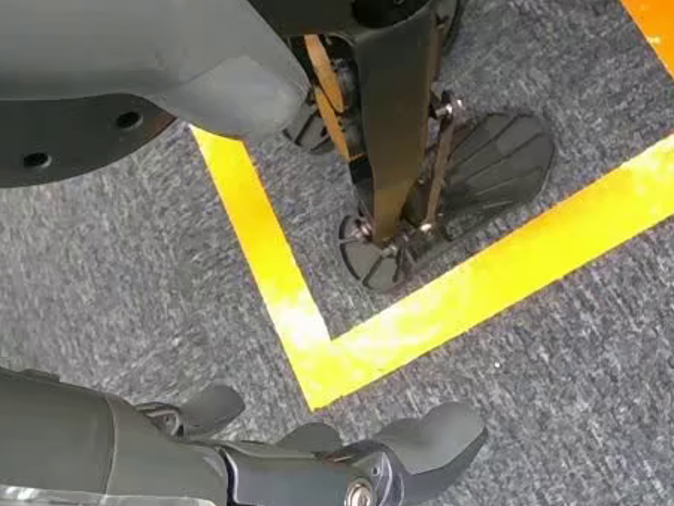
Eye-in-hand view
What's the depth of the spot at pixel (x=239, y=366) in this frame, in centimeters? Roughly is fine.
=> It's 99 cm away.
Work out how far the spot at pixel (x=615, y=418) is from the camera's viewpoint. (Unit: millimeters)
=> The spot at pixel (x=615, y=418) sits about 715 mm away.
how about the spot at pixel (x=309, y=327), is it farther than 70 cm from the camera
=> Yes.
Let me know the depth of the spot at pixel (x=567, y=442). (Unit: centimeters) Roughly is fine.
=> 74 cm or so.
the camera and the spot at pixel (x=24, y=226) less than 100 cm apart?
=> No.
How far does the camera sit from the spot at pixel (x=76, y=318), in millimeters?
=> It's about 1209 mm away.
